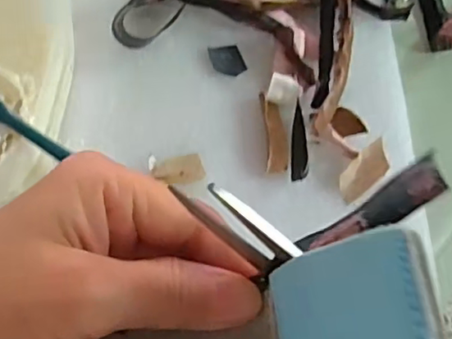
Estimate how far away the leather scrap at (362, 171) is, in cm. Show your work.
Edge pixels: (341, 195), (385, 150)
Actual size ~ 3.3 cm
Apparent size = sqrt((385 - 341)**2 + (195 - 150)**2) = 63 px
Focal length ~ 580 px
Depth = focal length * actual size / apparent size = 580 * 3.3 / 63 = 30.4 cm
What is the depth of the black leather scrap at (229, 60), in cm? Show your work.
Edge pixels: (209, 61), (245, 61)
Actual size ~ 2.1 cm
Apparent size = 245 - 209 = 36 px
Depth = focal length * actual size / apparent size = 580 * 2.1 / 36 = 33.8 cm
